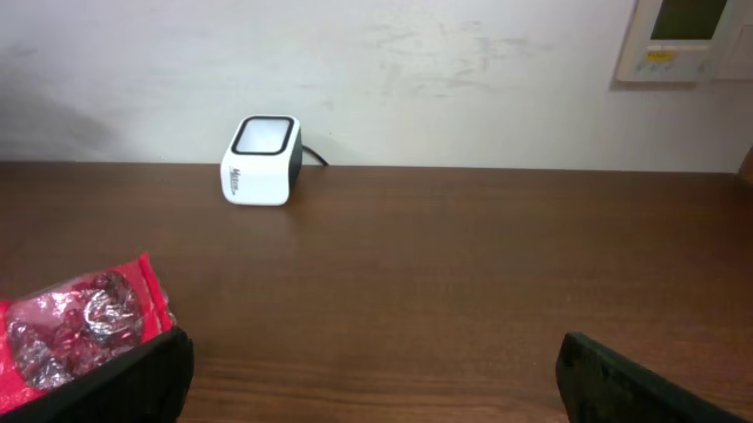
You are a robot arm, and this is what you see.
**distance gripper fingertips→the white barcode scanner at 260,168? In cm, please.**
Around 42.6cm to the white barcode scanner at 260,168.

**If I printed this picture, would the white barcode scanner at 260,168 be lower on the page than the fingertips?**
No.

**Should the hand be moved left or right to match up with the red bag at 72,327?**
For the red bag at 72,327, it's left.

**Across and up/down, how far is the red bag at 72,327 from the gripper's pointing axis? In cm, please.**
The gripper should go 20.9cm left and 11.1cm down.

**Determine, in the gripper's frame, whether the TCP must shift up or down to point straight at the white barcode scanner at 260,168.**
The gripper should go down.

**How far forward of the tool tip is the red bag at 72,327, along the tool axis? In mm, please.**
131mm or so.

